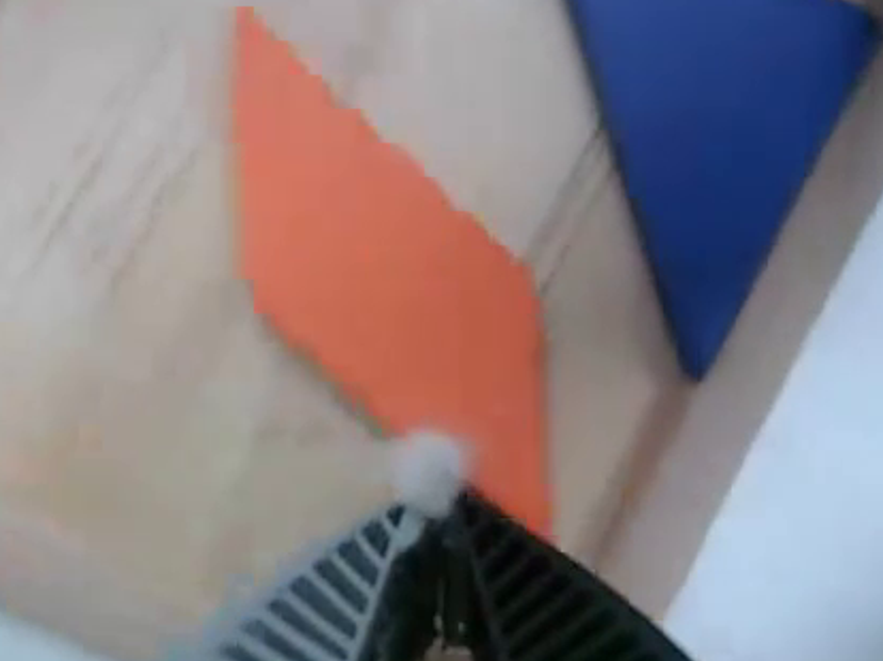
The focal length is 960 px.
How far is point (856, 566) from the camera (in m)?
0.129
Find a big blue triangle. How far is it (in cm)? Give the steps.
Location: (709, 92)
Endpoints: (601, 116), (880, 30)
Size in the image = √((880 - 601)² + (116 - 30)²) = 292 px
Real size ≈ 3.5 cm
Depth = focal length × real size / size in the image = 960 × 3.5 / 292 = 11.5 cm
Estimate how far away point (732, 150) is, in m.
0.119
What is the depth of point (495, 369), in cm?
12.5
